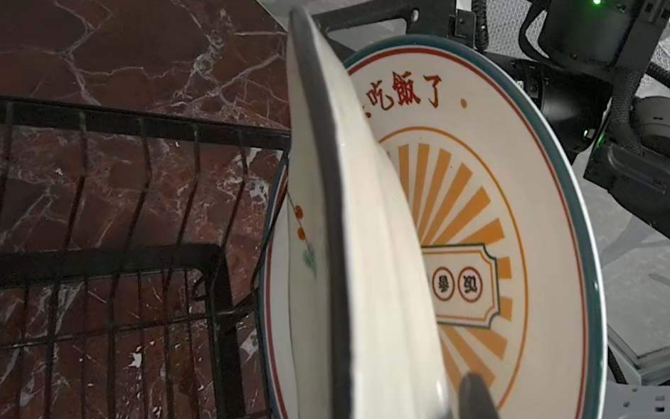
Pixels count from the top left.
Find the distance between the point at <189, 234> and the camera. Somewhere near 0.503 meters.
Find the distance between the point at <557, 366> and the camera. Somewhere near 0.144 meters.
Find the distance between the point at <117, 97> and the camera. Somewhere near 0.523 meters.
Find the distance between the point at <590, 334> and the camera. Somewhere near 0.132 meters.
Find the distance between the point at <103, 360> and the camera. Somewhere near 0.433 meters.
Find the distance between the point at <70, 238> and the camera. Somewhere near 0.453 meters.
